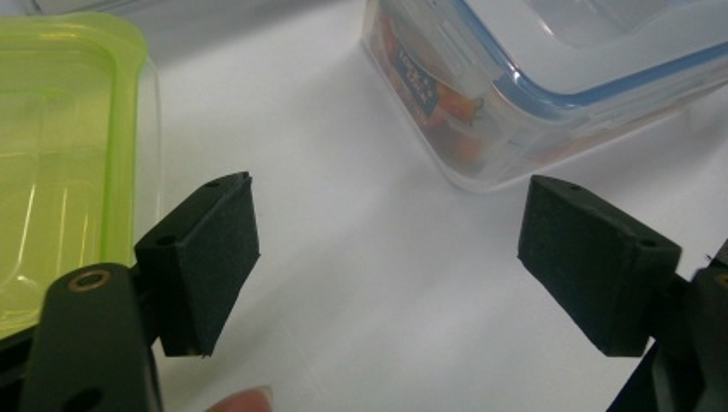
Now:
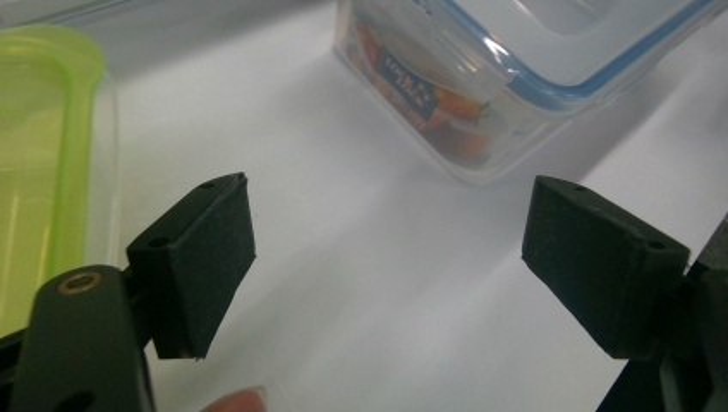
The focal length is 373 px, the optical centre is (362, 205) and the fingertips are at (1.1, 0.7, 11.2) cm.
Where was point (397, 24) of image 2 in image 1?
[408, 14]
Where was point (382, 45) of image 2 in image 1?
[397, 37]
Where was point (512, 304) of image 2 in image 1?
[511, 310]
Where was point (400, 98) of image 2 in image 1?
[408, 93]
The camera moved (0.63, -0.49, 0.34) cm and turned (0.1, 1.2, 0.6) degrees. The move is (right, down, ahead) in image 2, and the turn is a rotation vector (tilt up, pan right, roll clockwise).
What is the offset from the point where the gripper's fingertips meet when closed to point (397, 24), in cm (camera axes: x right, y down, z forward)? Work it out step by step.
Match in image 1: (408, 14)
Lens distortion: small
Without the rotation = (408, 14) rotated by (-0.1, -1.2, -0.6) degrees = (398, 15)
Shift in y = 15 - 24 = -9 px, too small to triangulate
Depth by eye ≈ 15.2 cm
Right of the camera = (x - centre x) * depth / focal length = (397 - 362) * 15.2 / 373 = 1.4 cm
Down from the camera = (y - centre y) * depth / focal length = (24 - 205) * 15.2 / 373 = -7.4 cm
From the fingertips = (right, down, depth) - fingertips = (1.4, -7.4, 15.2) - (1.1, 0.7, 11.2) = (0.3, -8.1, 4.0) cm
Between the fingers? no
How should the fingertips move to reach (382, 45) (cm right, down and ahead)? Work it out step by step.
Match in image 1: (397, 37)
Lens distortion: small, but the shift is too small to rely on once the turn is undone
Depth by eye ≈ 16.7 cm
Right of the camera = (x - centre x) * depth / focal length = (382 - 362) * 16.7 / 373 = 0.9 cm
Down from the camera = (y - centre y) * depth / focal length = (45 - 205) * 16.7 / 373 = -7.2 cm
From the fingertips = (right, down, depth) - fingertips = (0.9, -7.2, 16.7) - (1.1, 0.7, 11.2) = (-0.2, -7.9, 5.5) cm
Between the fingers? no
